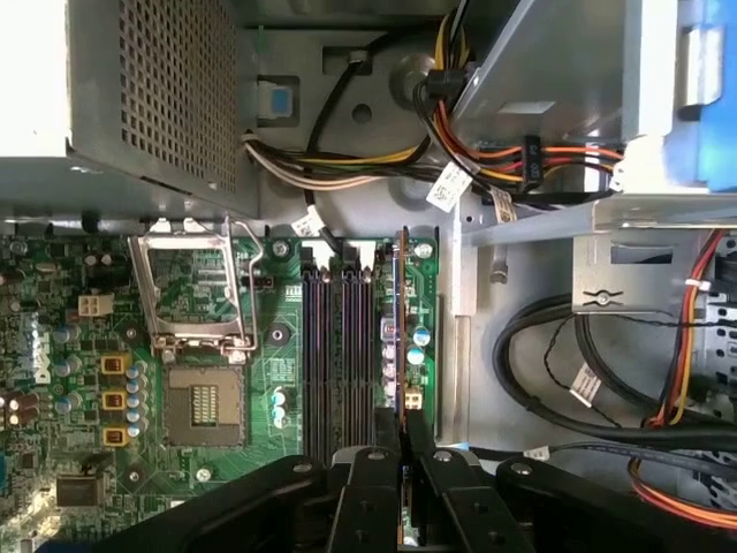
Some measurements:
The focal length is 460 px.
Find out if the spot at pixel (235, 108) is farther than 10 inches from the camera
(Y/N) N
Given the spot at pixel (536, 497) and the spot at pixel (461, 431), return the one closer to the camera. the spot at pixel (536, 497)
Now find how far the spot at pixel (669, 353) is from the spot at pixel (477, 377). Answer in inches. around 4.1 inches
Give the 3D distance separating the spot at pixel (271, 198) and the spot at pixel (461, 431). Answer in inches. around 6.3 inches
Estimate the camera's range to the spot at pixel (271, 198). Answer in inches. around 9.3 inches
